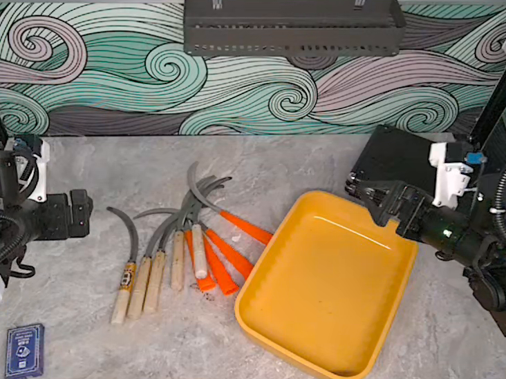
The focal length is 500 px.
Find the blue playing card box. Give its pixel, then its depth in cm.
(25, 343), 88.4 cm
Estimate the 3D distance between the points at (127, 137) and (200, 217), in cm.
32.5
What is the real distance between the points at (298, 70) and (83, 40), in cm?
48.0
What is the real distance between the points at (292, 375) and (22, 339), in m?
0.48
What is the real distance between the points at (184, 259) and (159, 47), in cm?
45.9
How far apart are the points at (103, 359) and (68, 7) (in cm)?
68.7
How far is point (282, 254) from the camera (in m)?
1.00
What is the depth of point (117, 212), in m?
1.10
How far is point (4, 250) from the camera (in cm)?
52.7
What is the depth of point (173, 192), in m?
1.14
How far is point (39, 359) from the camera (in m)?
0.87
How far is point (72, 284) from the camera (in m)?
0.98
